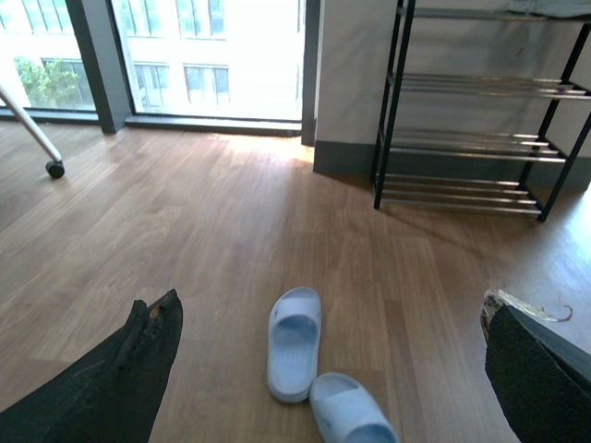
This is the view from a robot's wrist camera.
Estimate the pale blue slide seen at 296,318's real width, not how big it looks in the image.
A) 4.0 cm
B) 8.6 cm

B

